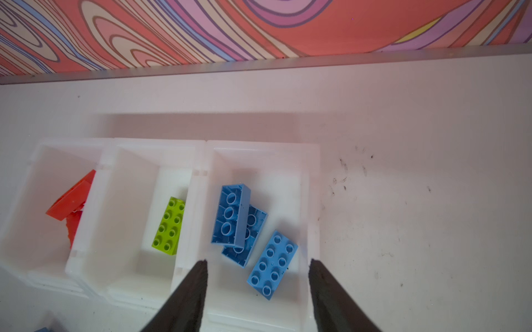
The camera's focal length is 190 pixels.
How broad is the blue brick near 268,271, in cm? 3.1
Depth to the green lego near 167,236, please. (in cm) 23.9
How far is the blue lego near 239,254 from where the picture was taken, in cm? 22.3
